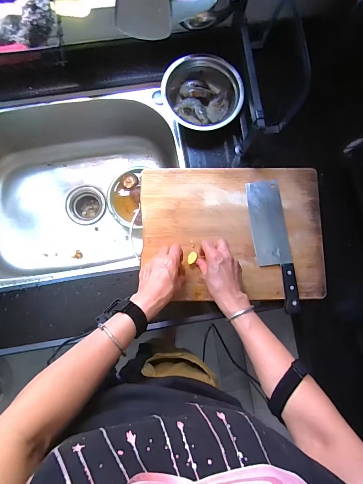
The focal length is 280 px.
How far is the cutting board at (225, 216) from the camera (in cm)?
57.4
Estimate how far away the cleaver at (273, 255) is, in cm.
56.3
